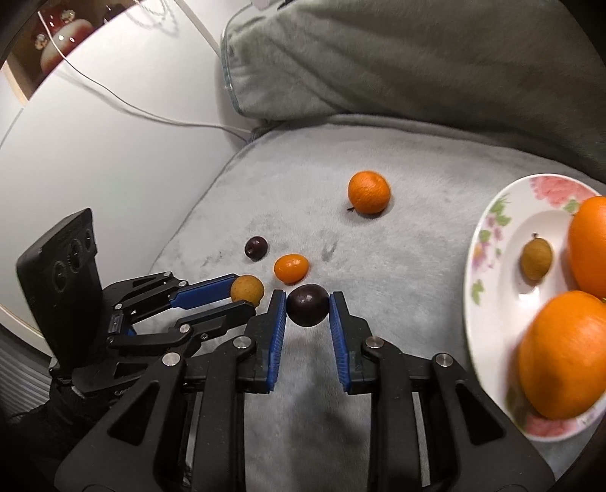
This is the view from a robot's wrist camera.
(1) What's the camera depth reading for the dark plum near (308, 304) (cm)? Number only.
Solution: 12.1
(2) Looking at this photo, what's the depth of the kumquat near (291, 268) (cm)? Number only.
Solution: 18.7
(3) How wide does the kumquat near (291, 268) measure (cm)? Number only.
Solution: 2.8
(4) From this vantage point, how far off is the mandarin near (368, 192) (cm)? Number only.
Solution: 17.9
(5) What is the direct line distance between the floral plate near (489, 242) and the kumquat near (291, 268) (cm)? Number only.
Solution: 14.8
